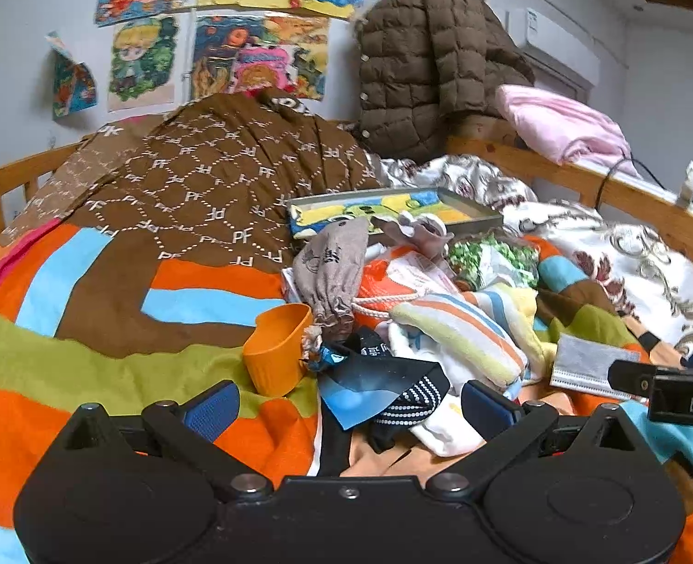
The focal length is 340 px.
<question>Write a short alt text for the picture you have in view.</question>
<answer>A robot gripper facing a cluttered pile of household items on a colourful bed.</answer>
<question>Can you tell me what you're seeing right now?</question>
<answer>I see a bed with a colourful striped blanket, a pile of cloths, bags and other small items in the middle, a brown padded jacket behind it, and pictures on the wall, with my gripper in the foreground.</answer>
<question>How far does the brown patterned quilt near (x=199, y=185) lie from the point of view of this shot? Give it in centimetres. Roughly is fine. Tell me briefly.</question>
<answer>Roughly 62cm from the viewpoint.</answer>
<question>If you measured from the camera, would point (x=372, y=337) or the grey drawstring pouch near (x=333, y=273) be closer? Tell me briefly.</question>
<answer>Point (x=372, y=337), by the look of it.</answer>
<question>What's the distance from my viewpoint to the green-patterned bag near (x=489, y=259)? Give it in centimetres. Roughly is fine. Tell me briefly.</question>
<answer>The camera is 38cm from the green-patterned bag near (x=489, y=259).</answer>
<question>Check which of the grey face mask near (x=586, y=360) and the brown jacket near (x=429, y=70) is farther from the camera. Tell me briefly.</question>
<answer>The brown jacket, by depth.</answer>
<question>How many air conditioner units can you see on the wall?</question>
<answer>I can see one air conditioner unit.</answer>
